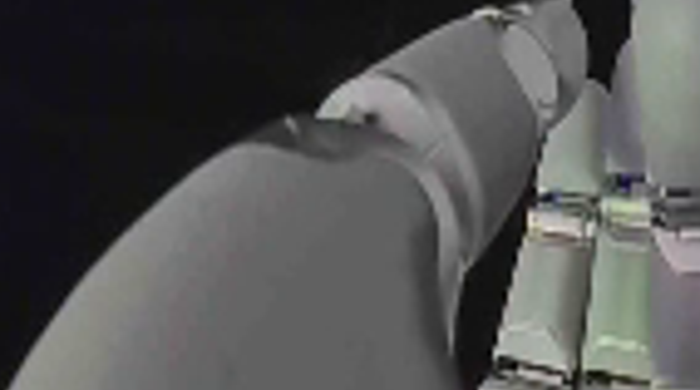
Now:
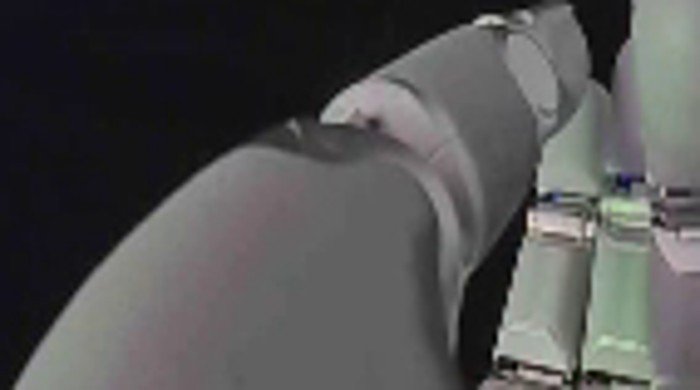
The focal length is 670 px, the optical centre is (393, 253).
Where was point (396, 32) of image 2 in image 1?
[394, 26]
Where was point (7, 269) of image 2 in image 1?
[7, 263]
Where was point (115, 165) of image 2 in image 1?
[115, 158]
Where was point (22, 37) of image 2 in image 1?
[21, 31]
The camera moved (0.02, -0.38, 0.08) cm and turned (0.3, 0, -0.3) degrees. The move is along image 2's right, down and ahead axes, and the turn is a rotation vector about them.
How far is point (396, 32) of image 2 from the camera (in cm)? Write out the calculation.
Match in image 1: (394, 26)
Lens distortion: too large to triangulate
Estimated depth ≈ 80.7 cm
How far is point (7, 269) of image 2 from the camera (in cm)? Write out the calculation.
Match in image 1: (7, 263)
Lens distortion: too large to triangulate
Estimated depth ≈ 75.2 cm
